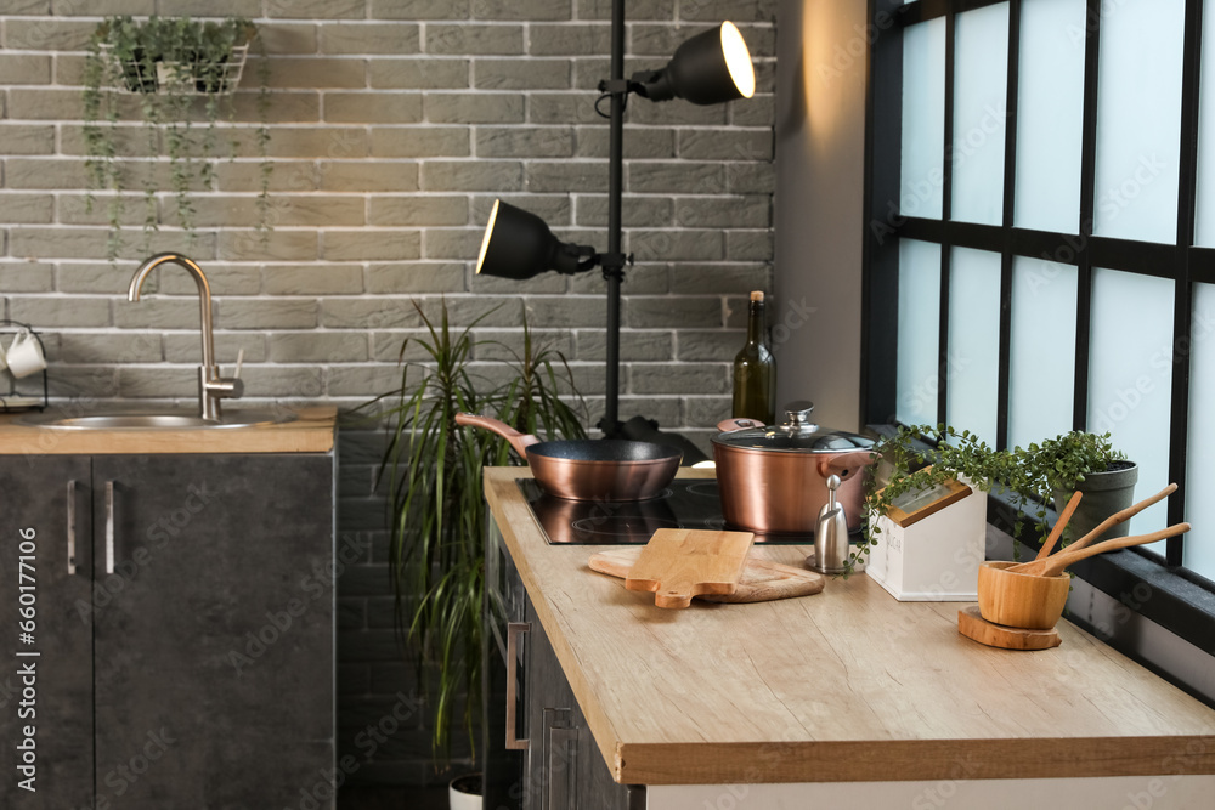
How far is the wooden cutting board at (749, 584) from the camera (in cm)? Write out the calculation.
Edges: (590, 568), (823, 588)
Real span ≈ 31.2 cm
Span in the image = √((823 − 590)² + (588 − 568)²) = 234 px
Focal length ≈ 2720 px
Depth = focal length × real span / span in the image = 2720 × 31.2 / 234 = 362.7 cm
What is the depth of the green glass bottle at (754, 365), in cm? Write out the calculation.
Edges: (756, 290), (753, 418)
Real span ≈ 22.9 cm
Span in the image = √((756 − 753)² + (418 − 290)²) = 128 px
Depth = focal length × real span / span in the image = 2720 × 22.9 / 128 = 486.6 cm
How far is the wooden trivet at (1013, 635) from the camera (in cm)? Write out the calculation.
Edges: (957, 616), (1058, 646)
Real span ≈ 13.1 cm
Span in the image = √((1058 − 957)² + (646 − 616)²) = 105 px
Depth = focal length × real span / span in the image = 2720 × 13.1 / 105 = 339.4 cm
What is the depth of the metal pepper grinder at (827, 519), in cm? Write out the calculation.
Edges: (839, 477), (818, 571)
Real span ≈ 13.2 cm
Span in the image = √((839 − 818)² + (571 − 477)²) = 96 px
Depth = focal length × real span / span in the image = 2720 × 13.2 / 96 = 374.0 cm
